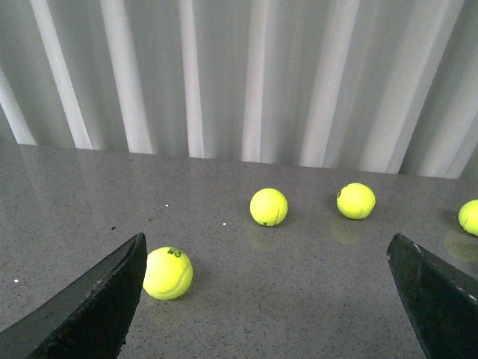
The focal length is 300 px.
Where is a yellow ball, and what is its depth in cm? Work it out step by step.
Pixel: (168, 273)
Opposite edges: (164, 300), (173, 248)
Apparent span = √((173 - 164)² + (300 - 248)²) = 53 px
Real span ≈ 6.5 cm
Depth = focal length · real span / apparent span = 300 · 6.5 / 53 = 36.8 cm
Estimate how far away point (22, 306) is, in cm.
37.3
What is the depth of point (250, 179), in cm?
67.6
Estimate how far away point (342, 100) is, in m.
0.652
